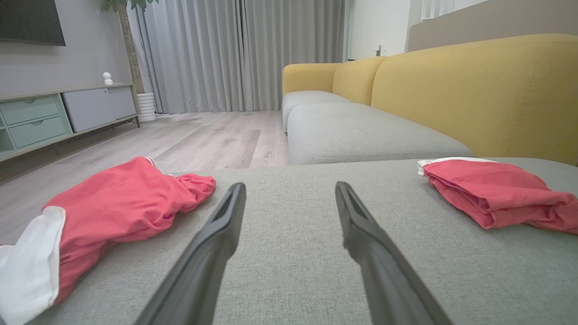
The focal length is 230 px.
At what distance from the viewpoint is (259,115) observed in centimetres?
339.7

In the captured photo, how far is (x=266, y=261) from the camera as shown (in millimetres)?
239

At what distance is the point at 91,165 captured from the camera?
158.2 cm

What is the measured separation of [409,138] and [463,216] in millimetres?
517

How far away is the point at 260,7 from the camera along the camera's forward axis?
333.1cm

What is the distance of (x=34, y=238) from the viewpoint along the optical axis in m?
0.227

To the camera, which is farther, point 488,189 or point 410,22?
point 410,22

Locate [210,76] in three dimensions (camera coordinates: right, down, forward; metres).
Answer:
(-1.213, -1.336, 3.593)

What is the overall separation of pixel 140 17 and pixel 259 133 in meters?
2.703

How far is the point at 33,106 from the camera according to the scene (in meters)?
1.490

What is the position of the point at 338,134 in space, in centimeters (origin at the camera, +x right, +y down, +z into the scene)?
(17.3, -9.9, 80.4)

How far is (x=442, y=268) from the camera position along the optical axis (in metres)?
0.223

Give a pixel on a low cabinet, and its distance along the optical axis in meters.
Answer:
(44, 114), 1.571 meters

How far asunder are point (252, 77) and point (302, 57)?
829 mm

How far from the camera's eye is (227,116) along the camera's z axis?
3347 mm

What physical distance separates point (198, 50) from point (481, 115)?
12.121ft

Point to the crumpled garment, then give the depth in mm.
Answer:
[116,204], 266 mm

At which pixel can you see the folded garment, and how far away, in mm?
[496, 199], 251 mm

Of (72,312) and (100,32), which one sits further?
(100,32)

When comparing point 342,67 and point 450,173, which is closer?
point 450,173
